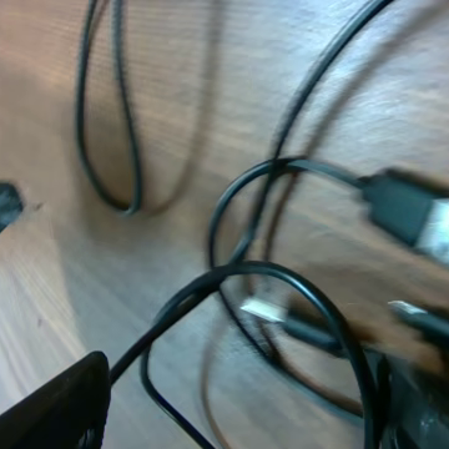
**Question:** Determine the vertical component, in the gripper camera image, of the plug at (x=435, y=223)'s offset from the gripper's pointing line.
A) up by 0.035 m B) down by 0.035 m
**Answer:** A

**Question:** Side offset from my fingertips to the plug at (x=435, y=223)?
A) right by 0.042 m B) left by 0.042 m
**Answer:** A

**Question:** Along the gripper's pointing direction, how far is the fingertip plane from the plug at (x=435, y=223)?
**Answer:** 0.008 m

